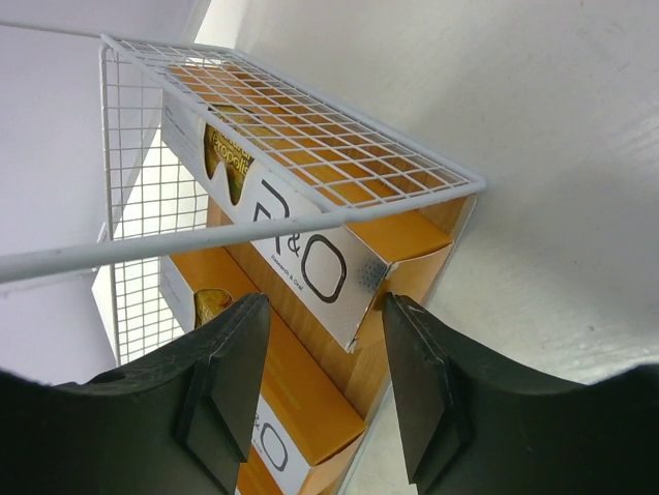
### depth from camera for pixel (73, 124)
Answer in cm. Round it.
About 41 centimeters

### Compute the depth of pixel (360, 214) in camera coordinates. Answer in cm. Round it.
About 11 centimeters

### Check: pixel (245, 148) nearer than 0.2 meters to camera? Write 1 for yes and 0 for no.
1

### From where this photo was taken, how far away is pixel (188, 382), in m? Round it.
About 0.07 meters

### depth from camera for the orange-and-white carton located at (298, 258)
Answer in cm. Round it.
About 17 centimeters

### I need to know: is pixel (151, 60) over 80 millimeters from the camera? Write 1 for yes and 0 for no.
1

